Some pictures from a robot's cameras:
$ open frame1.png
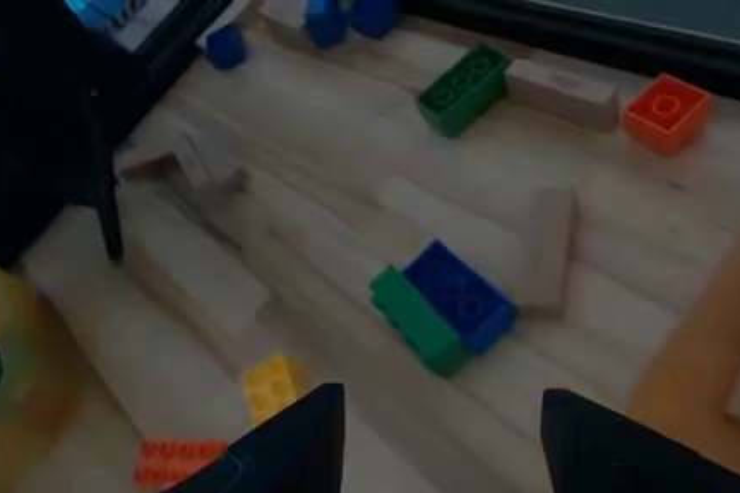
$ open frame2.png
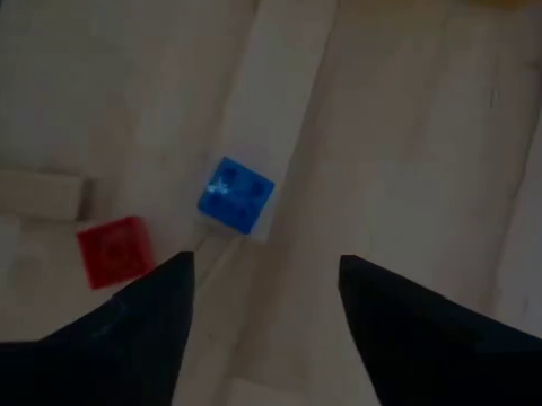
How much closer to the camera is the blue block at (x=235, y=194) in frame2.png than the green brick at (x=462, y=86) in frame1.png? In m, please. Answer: 0.180 metres.
